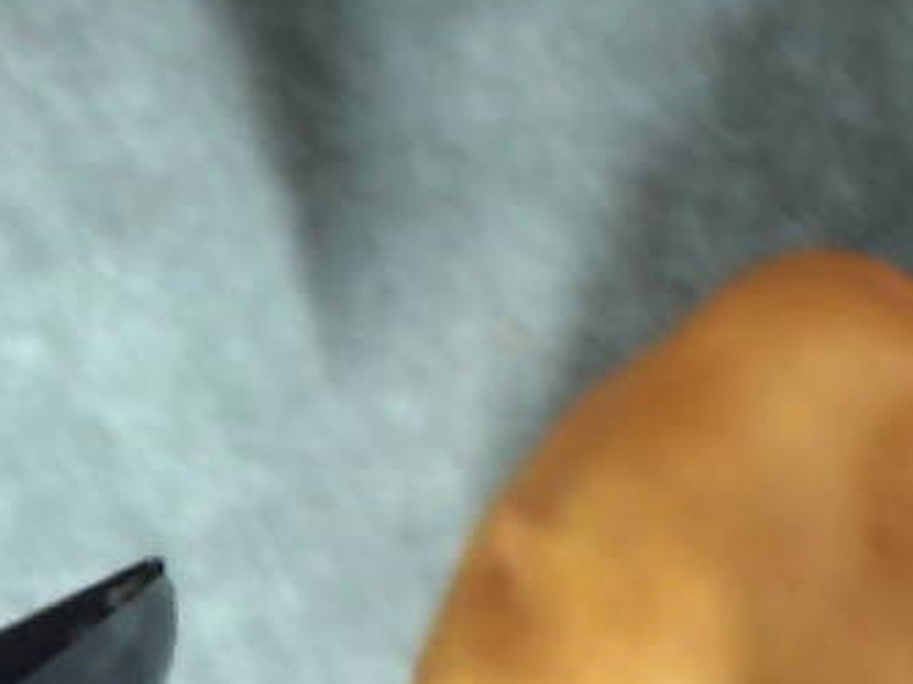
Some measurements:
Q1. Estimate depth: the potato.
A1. The depth is 3.7 inches.

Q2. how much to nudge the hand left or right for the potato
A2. Estimate: 0.4 inches right.

